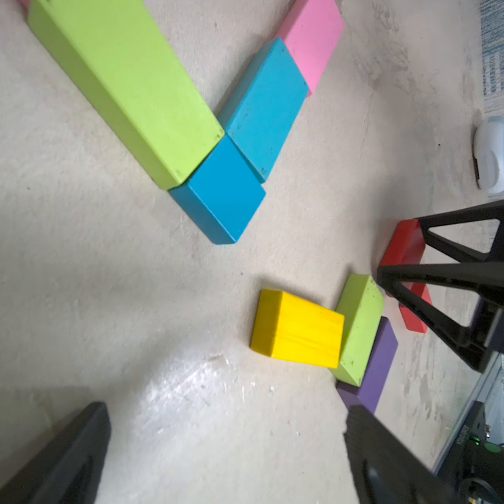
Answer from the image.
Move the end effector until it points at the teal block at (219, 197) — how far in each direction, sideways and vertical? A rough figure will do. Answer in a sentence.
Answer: It needs 0.00 m left and 0.06 m up.
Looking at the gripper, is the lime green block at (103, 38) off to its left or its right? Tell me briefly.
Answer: Left, judging by the image.
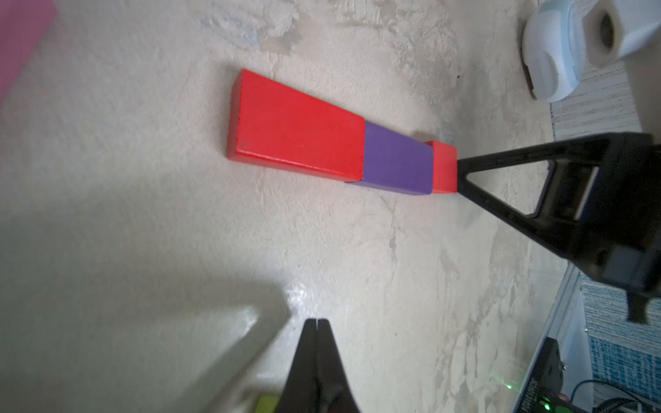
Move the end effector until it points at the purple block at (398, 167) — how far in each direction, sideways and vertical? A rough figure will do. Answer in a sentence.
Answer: It needs 0.04 m right and 0.05 m up.
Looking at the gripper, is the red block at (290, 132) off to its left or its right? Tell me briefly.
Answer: Left, judging by the image.
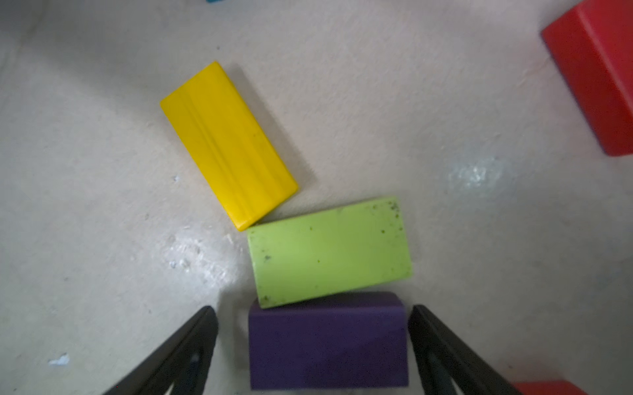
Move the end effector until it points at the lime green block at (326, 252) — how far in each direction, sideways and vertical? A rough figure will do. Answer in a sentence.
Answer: It needs 0.00 m right and 0.03 m up.
